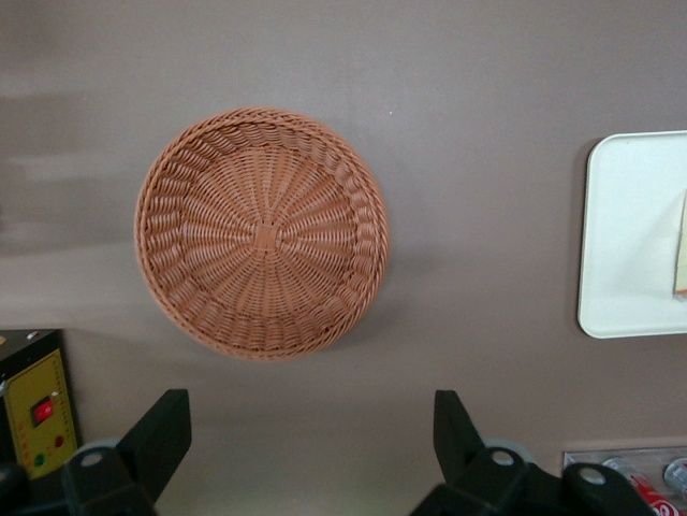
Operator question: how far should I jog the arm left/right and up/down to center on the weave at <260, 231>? 3.6 in left and 1.3 in up
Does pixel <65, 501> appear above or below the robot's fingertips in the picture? below
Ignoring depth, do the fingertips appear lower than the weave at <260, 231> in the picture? yes
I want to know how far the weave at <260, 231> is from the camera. 20.3 in
